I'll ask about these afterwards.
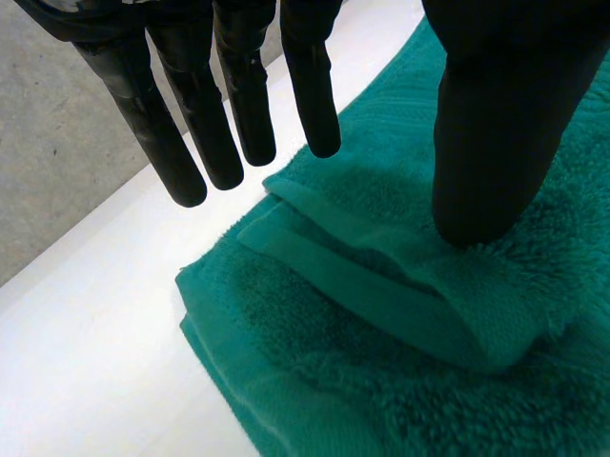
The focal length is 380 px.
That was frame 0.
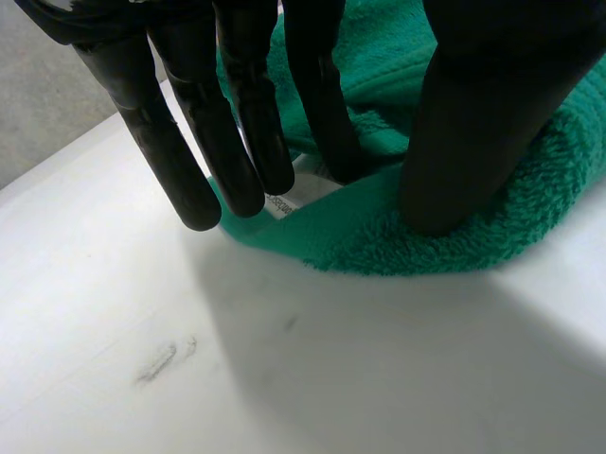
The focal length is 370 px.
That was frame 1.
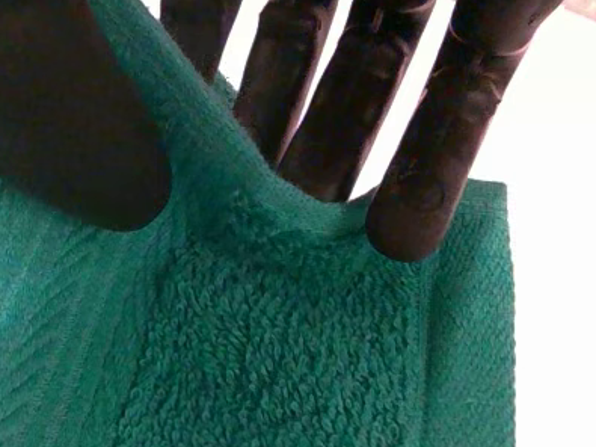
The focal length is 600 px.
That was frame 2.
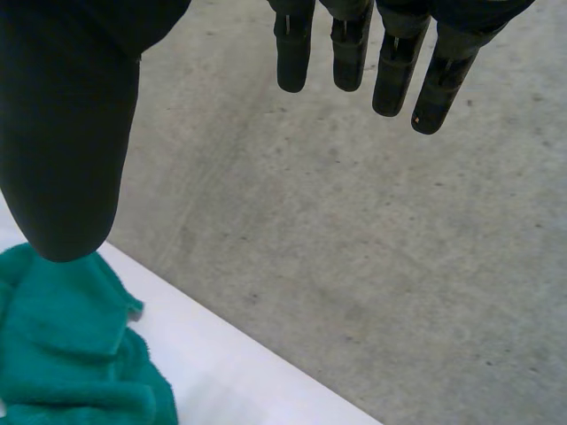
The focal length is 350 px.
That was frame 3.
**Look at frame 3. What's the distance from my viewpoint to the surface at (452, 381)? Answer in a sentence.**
The camera is separated from the surface at (452, 381) by 0.64 m.

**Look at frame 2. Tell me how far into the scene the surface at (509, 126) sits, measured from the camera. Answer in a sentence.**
By my estimate, the surface at (509, 126) is 0.44 m from the camera.

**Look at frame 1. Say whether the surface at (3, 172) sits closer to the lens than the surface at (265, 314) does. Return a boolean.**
false

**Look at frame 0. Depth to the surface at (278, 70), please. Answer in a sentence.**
In camera coordinates, the surface at (278, 70) has a depth of 0.62 m.

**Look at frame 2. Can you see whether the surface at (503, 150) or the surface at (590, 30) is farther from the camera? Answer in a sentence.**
Between the surface at (503, 150) and the surface at (590, 30), the greater distance from the camera belongs to the surface at (590, 30).

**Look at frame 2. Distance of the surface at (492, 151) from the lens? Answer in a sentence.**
Relative to the camera, the surface at (492, 151) sits at a depth of 0.41 m.

